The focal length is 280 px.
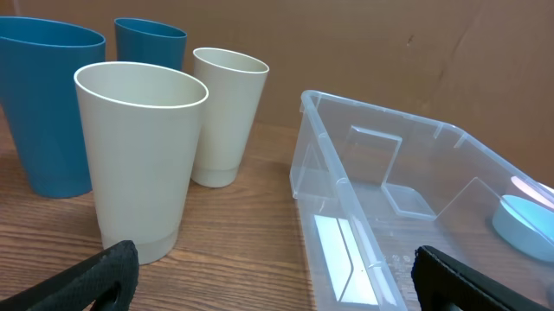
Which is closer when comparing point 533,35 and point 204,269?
point 204,269

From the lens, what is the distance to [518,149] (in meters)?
0.684

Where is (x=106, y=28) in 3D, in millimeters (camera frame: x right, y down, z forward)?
(-322, -239, 520)

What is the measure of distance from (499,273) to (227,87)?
15.67 inches

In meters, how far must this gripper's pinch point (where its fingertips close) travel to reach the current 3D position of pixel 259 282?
0.206

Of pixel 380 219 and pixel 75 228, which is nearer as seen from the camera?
pixel 75 228

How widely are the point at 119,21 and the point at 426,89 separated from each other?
577 millimetres

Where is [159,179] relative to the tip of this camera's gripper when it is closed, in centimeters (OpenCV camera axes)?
(-9.0, -1.6, 11.9)

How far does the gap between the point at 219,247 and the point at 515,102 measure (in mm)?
711

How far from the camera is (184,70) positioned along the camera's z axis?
22.08 inches

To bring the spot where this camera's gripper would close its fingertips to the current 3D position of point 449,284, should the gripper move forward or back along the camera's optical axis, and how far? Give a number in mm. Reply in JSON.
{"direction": "back", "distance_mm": 19}

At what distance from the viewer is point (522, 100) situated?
2.038ft

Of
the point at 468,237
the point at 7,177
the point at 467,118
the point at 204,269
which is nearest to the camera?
the point at 204,269

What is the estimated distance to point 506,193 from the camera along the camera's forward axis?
14.38 inches

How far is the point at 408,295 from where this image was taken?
0.305m

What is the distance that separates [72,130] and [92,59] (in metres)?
0.073

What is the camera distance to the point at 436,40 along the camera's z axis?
1.809 feet

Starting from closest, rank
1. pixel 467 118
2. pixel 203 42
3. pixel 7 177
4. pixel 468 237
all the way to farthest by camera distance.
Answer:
pixel 7 177 → pixel 468 237 → pixel 203 42 → pixel 467 118

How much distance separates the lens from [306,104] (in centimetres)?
35.5

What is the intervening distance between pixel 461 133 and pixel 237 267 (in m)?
0.395

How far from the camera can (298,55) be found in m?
0.557

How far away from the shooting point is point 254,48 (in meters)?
0.547

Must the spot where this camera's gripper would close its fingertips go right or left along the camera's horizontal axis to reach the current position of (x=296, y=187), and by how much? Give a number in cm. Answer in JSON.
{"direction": "right", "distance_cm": 2.6}

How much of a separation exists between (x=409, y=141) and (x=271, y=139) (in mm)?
249

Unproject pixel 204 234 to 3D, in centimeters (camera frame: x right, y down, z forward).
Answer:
(-8.2, 8.7, 31.2)

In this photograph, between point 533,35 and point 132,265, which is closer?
point 132,265

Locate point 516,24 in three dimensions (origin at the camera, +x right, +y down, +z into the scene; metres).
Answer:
(0.463, -0.257, 0.542)
